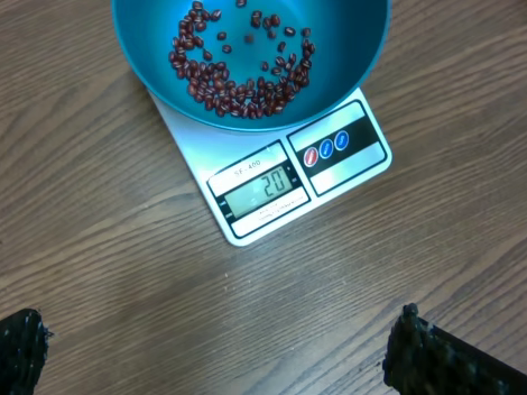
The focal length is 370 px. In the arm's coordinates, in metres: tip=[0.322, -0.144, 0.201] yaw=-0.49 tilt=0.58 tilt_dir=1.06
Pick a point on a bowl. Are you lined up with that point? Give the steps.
Bowl: pixel (144, 45)
Going straight down, the gripper lands at: (219, 274)
Gap right in the picture ≈ -0.053 m
Gap up in the picture ≈ 0.159 m
Picture right, in the arm's axes = (cos(yaw), sin(yaw)) = (cos(-0.49), sin(-0.49)) = (0.882, -0.471)
Picture up, in the arm's axes = (-sin(yaw), cos(yaw)) = (0.471, 0.882)
Move = gap right × picture right + gap up × picture up = -0.053 × (0.882, -0.471) + 0.159 × (0.471, 0.882) = (0.028, 0.165) m
Goal = tip + move = (0.322, -0.144) + (0.028, 0.165) = (0.350, 0.021) m
Length of the move = √(0.028² + 0.165²) = 0.167 m
Lined up (within 0.02 m)? 0.167 ≥ 0.02, so no
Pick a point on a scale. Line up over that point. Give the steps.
Scale: pixel (249, 229)
Going straight down, the gripper lands at: (219, 274)
Gap right in the picture ≈ 0.024 m
Gap up in the picture ≈ 0.036 m
Picture right, in the arm's axes = (cos(yaw), sin(yaw)) = (cos(-0.49), sin(-0.49)) = (0.882, -0.471)
Picture up, in the arm's axes = (-sin(yaw), cos(yaw)) = (0.471, 0.882)
Move = gap right × picture right + gap up × picture up = 0.024 × (0.882, -0.471) + 0.036 × (0.471, 0.882) = (0.038, 0.020) m
Goal = tip + move = (0.322, -0.144) + (0.038, 0.020) = (0.360, -0.124) m
Length of the move = √(0.038² + 0.020²) = 0.043 m
Lined up to begin with (within 0.02 m)? 0.043 ≥ 0.02, so no
